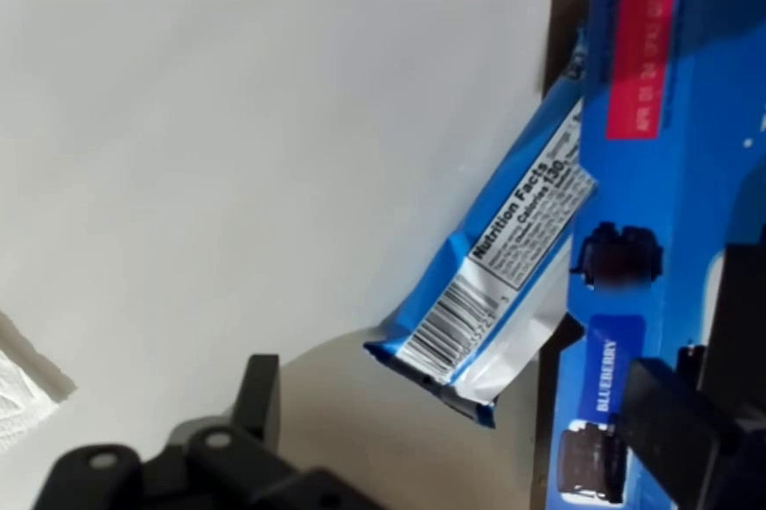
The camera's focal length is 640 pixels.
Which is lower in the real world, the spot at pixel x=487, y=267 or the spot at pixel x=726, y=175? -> the spot at pixel x=487, y=267
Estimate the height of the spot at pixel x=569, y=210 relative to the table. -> 3 centimetres
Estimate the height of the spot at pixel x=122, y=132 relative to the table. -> 0 centimetres
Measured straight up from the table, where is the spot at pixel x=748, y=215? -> 4 centimetres
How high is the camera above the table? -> 20 centimetres
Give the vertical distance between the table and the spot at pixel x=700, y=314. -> 4 centimetres
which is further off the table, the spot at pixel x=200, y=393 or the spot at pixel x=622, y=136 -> the spot at pixel x=622, y=136
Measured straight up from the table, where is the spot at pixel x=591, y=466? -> 4 centimetres
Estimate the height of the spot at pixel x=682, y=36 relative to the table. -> 4 centimetres
